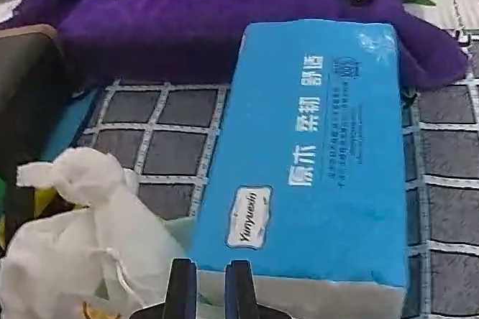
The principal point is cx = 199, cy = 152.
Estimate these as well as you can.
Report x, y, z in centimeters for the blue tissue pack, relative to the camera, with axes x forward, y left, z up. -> 17.3, -3.7, -1.5
